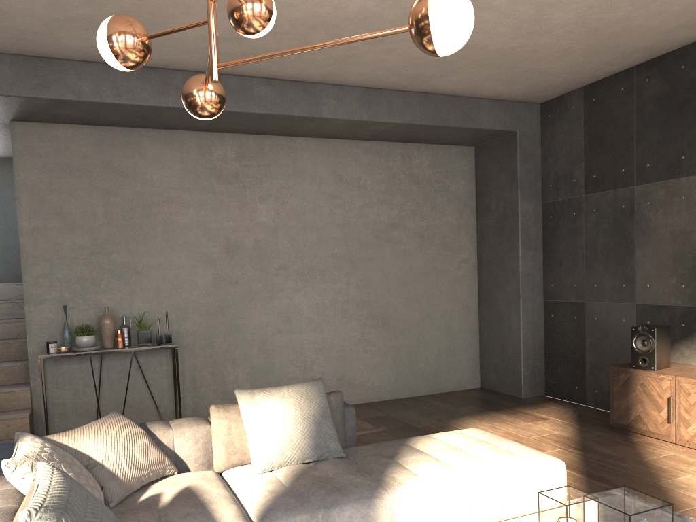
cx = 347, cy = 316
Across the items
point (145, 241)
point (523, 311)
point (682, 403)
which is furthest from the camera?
point (523, 311)

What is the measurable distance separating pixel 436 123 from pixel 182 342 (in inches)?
125

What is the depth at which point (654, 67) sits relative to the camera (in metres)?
4.94

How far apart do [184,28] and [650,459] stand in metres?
3.97

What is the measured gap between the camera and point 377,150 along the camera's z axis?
20.7 feet

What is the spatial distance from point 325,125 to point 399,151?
1150 mm

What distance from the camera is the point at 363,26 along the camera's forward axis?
409cm

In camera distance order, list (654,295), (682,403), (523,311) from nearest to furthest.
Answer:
(682,403), (654,295), (523,311)

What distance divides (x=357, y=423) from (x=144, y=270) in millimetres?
2391

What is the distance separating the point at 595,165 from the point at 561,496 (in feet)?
13.7

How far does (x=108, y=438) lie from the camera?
114 inches

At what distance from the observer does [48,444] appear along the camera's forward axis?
2610 millimetres

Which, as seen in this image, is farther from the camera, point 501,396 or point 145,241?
point 501,396

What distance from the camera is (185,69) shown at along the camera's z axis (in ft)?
15.7

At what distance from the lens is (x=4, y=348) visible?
551 cm

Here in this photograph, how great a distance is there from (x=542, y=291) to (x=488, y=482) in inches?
146

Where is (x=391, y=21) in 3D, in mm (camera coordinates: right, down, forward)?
(289, -1972, 4017)

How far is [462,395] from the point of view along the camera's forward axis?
660 cm

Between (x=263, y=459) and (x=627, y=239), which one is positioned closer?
(x=263, y=459)

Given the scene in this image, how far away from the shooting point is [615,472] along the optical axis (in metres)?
3.99

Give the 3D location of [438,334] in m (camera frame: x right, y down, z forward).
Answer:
(1.01, 0.21, 6.71)

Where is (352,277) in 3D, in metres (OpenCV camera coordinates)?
(0.05, -0.40, 6.26)

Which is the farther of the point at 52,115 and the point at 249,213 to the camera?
the point at 249,213
